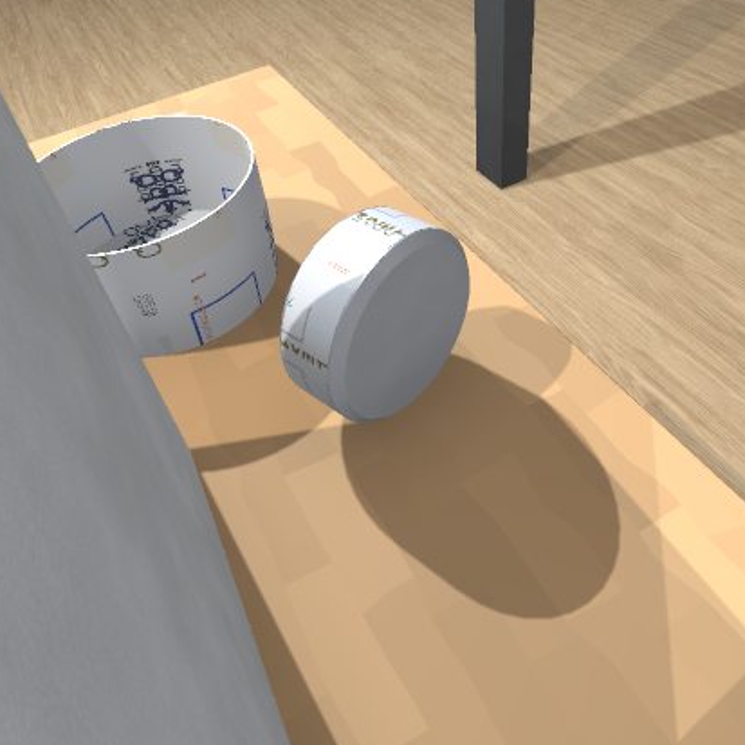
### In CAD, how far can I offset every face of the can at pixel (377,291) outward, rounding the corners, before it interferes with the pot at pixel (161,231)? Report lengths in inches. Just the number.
2.7

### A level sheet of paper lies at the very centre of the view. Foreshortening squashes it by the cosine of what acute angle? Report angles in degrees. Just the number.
42

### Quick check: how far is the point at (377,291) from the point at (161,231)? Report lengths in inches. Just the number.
8.5

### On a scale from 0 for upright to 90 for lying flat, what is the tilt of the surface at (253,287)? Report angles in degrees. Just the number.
5

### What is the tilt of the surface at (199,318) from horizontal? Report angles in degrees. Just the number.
86

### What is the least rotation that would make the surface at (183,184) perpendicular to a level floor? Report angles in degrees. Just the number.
3

